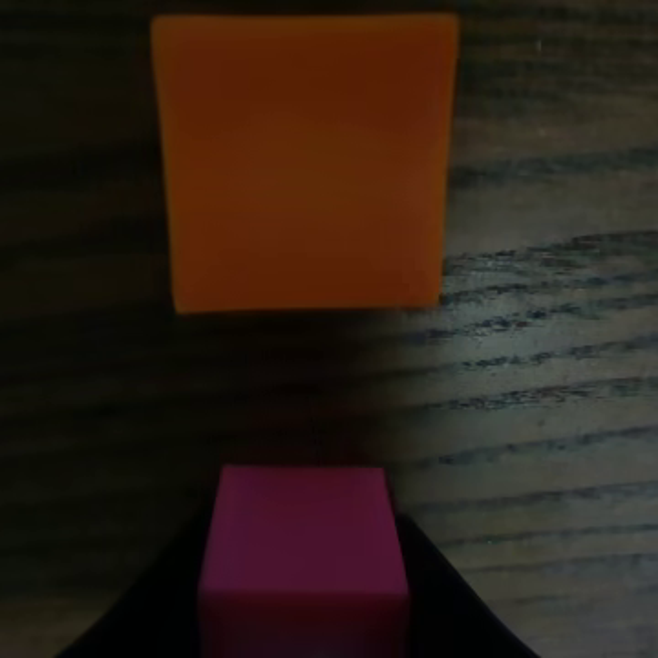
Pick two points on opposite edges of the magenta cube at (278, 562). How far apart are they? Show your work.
Real span ≈ 2.5 cm
Endpoints: (205, 562), (401, 562)
Span in pixels = 401 - 205 = 196 px
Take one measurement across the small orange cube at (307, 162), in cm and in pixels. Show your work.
Real span ≈ 2.6 cm
Endpoints: (164, 164), (445, 162)
Span in pixels = √((445 - 164)² + (164 - 162)²) = 281 px
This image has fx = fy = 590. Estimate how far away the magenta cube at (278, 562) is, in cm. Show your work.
Depth = focal length × real span / span in pixels = 590 × 2.5 / 196 = 7.5 cm
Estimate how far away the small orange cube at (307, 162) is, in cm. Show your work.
Depth = focal length × real span / span in pixels = 590 × 2.6 / 281 = 5.5 cm
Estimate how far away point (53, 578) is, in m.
0.10
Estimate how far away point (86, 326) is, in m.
0.09
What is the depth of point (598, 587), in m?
0.11
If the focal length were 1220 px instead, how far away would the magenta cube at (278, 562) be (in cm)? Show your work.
Depth = focal length × real span / span in pixels = 1220 × 2.5 / 196 = 15.6 cm
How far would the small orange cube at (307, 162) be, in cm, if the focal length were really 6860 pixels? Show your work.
Depth = focal length × real span / span in pixels = 6860 × 2.6 / 281 = 63.5 cm
